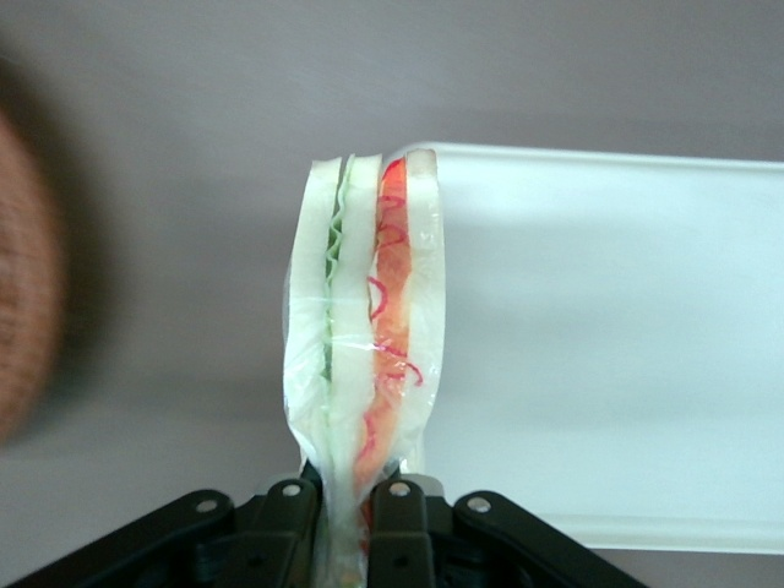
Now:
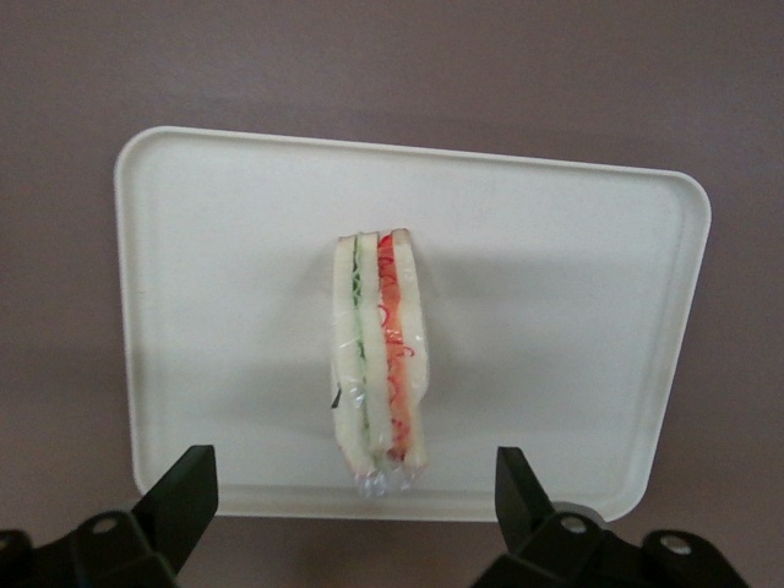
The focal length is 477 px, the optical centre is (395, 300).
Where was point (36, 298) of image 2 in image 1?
[262, 324]
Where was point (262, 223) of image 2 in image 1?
[509, 242]
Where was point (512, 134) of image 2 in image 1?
out of view
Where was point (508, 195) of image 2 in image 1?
out of view
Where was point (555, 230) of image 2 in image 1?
out of view
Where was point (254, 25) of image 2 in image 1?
[521, 21]
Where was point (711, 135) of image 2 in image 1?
out of view
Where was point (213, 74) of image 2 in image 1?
[471, 79]
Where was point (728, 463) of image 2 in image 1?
out of view
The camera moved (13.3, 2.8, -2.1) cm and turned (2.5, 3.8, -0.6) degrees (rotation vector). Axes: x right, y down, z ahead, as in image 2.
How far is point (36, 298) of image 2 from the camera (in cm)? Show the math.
In image 1: (262, 324)
Lens distortion: small
Corrected for the turn = (262, 324) rotated by (-2.5, -3.8, 0.6) degrees = (226, 344)
Disparity in x = 226 − 36 = 190 px
Pixels from centre = 226 − 395 = -169 px
Depth = (focal length × move right − pixels from centre × move ahead) / disparity = (477 × 13.3 − (-169) × (-2.1)) / 190 = (6344.1 − 354.9) / 190 = 5989.2 / 190 = 31.5 cm
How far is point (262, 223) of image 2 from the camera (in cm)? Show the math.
In image 1: (509, 242)
Lens distortion: small
Corrected for the turn = (509, 242) rotated by (-2.5, -3.8, 0.6) degrees = (476, 265)
Disparity in x = 476 − 262 = 214 px
Pixels from centre = 476 − 395 = 81 px
Depth = (focal length × move right − pixels from centre × move ahead) / disparity = (477 × 13.3 − 81 × (-2.1)) / 214 = (6344.1 − (-170.1)) / 214 = 6514.2 / 214 = 30.4 cm
